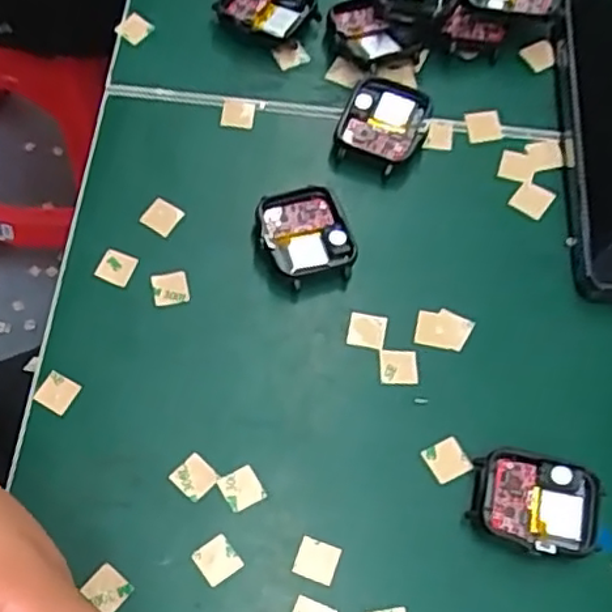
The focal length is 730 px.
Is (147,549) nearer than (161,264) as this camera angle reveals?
Yes

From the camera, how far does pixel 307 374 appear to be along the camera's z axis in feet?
1.03

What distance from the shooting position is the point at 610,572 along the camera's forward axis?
0.29 meters

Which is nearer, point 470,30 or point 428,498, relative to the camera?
point 428,498

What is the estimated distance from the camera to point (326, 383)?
314 mm

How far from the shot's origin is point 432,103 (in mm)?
384

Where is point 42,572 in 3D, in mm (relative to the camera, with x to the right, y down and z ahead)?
(-76, 76, 193)

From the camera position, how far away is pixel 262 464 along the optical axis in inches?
11.47

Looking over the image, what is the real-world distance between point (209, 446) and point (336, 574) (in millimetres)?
71

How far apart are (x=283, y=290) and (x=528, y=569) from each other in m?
0.15

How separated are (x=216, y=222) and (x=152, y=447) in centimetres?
11.2

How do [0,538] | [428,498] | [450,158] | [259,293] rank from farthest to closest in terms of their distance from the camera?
1. [450,158]
2. [259,293]
3. [428,498]
4. [0,538]

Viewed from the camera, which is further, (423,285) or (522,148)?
(522,148)

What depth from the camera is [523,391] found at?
12.72 inches

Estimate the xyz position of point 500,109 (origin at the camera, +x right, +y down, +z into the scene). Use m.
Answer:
(0.087, -0.088, 0.393)

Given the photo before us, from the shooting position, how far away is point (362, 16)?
1.323 ft

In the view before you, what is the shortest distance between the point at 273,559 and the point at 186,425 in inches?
2.58

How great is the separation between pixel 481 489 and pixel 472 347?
64mm

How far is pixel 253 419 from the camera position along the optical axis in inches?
11.85

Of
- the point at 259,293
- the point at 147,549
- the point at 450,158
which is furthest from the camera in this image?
the point at 450,158

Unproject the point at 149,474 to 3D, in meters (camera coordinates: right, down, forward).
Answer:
(-0.063, 0.068, 0.283)

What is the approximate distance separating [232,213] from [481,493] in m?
0.16

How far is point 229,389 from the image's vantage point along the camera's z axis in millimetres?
308
